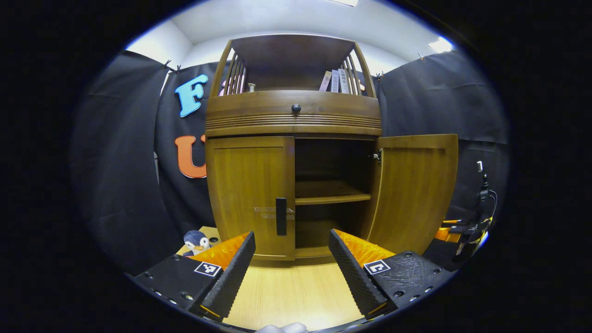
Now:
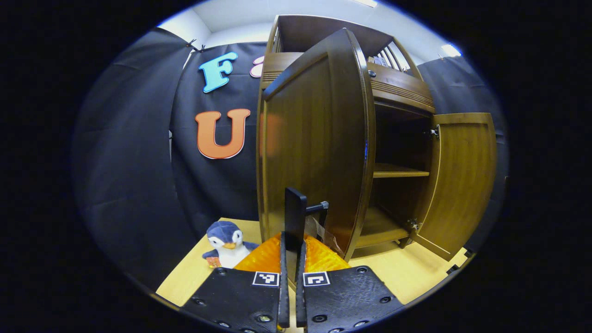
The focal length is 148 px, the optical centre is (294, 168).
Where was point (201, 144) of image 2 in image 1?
[182, 165]
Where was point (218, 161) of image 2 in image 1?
[196, 180]
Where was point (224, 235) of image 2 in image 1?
[194, 240]
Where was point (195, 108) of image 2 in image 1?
[174, 132]
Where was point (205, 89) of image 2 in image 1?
[181, 114]
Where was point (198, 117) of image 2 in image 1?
[177, 141]
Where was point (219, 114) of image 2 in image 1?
[194, 138]
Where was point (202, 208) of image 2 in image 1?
[188, 218]
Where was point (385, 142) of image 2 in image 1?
[341, 159]
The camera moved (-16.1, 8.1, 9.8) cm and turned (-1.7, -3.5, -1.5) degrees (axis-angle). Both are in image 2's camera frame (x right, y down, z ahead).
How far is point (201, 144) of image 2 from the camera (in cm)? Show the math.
In image 1: (182, 165)
Lens distortion: too large to triangulate
Depth ≈ 68.7 cm
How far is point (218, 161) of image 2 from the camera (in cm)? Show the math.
In image 1: (196, 180)
Lens distortion: too large to triangulate
Depth ≈ 72.2 cm
